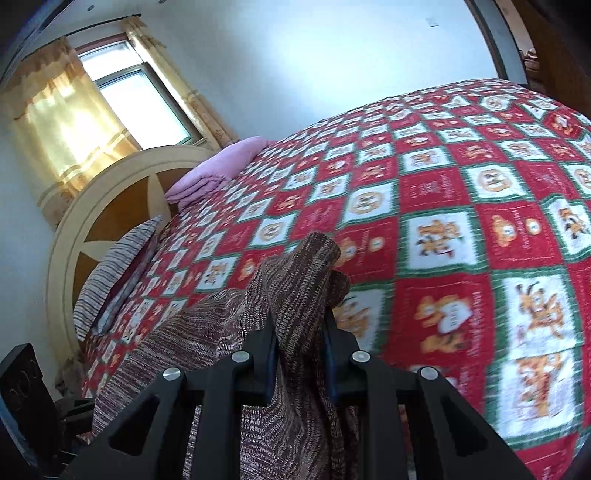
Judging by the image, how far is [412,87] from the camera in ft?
4.189

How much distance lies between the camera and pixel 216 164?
1011 millimetres

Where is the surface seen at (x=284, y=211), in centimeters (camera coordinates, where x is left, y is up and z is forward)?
(2.7, 8.9, 46.2)

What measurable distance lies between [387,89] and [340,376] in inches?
79.39

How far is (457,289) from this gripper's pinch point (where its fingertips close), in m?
0.141

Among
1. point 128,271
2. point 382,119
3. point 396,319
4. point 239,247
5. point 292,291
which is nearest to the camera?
point 292,291

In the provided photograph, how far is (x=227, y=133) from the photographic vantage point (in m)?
1.575

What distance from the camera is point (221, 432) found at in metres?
0.042

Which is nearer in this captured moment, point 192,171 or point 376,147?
point 376,147

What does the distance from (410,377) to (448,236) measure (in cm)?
18.8

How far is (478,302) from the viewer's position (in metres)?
0.139

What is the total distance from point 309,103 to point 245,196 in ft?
4.886

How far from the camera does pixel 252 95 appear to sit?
5.570 feet

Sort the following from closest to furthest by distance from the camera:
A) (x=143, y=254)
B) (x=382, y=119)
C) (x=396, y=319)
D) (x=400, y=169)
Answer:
(x=396, y=319) → (x=400, y=169) → (x=382, y=119) → (x=143, y=254)

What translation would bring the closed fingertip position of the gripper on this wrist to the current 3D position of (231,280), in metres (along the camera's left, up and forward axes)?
(0.116, -0.009, 0.252)

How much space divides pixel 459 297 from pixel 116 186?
148.2 cm

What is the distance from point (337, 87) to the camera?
148.4cm

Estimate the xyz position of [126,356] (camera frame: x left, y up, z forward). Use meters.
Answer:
(0.406, -0.242, 0.386)

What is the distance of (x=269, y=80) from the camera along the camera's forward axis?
1565 millimetres

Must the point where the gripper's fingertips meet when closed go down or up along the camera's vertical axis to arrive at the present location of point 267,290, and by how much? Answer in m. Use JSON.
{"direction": "up", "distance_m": 0.019}

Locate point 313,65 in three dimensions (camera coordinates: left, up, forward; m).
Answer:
(-0.136, 1.562, 1.392)

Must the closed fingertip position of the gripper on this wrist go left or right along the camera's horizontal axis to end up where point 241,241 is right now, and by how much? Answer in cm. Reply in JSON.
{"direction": "left", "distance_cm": 11.6}

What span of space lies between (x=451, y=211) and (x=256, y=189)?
1.877ft

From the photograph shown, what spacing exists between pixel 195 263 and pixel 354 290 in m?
0.413

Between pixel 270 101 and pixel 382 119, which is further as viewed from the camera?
pixel 270 101

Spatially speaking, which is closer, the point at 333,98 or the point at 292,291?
the point at 292,291

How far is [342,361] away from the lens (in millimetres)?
74
